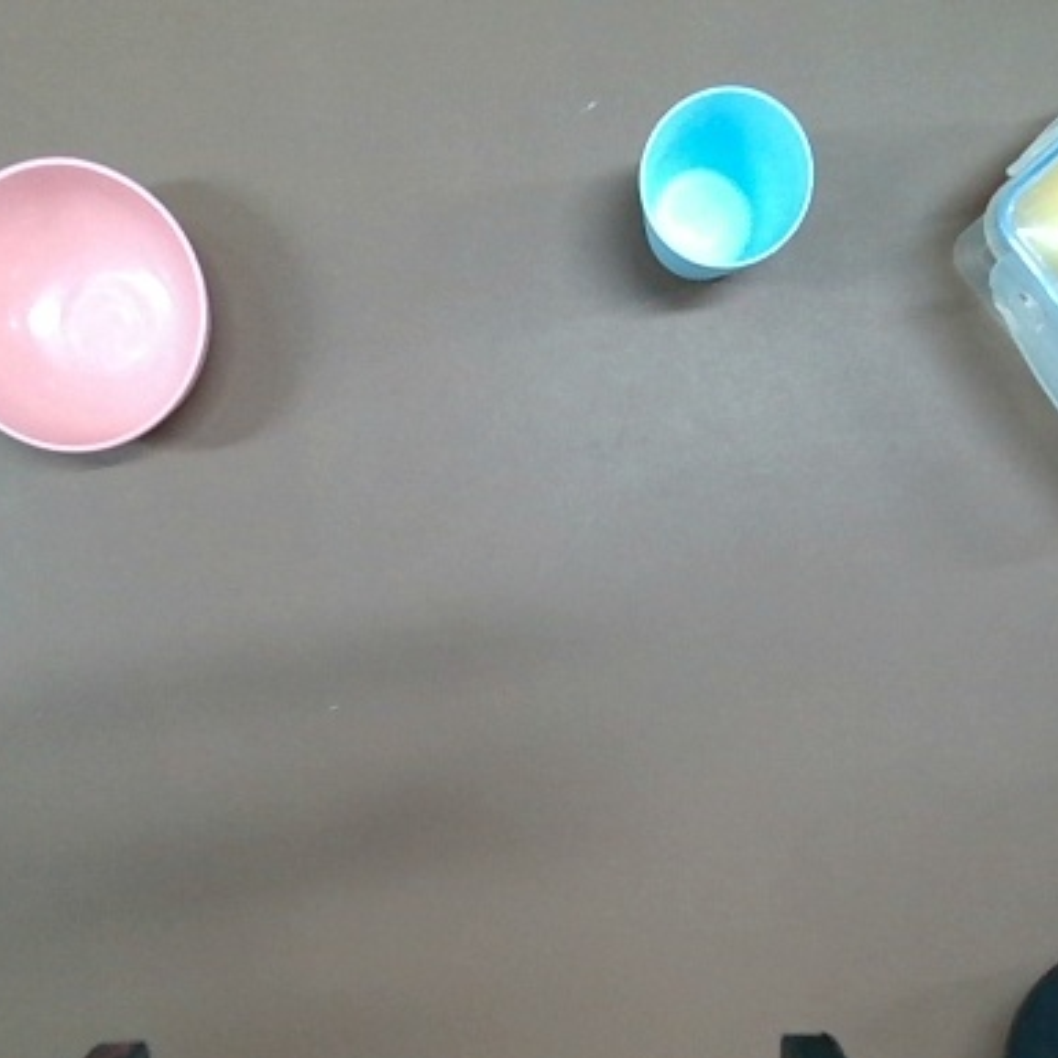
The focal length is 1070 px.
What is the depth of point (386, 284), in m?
0.549
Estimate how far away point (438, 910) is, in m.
0.603
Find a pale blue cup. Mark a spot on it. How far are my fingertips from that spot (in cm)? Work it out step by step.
Where the fingertips would meet: at (472, 1051), depth ~ 16.4 cm
Pale blue cup: at (729, 171), depth ~ 52.7 cm
Forward = object depth - fingertip depth = 52.7 - 16.4 = 36.3 cm
Right of the fingertips ~ 10.4 cm
Down from the fingertips ~ -30.5 cm
Straight-line distance = sqrt(forward**2 + right**2 + down**2) = sqrt(36.3**2 + 10.4**2 + (-30.5)**2) = 48.5 cm
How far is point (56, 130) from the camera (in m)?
0.539
